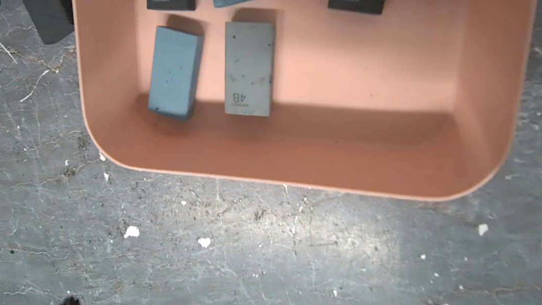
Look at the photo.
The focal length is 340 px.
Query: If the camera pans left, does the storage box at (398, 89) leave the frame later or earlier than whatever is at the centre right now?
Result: Earlier.
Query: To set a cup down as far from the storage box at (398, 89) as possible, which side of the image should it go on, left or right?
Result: Left.
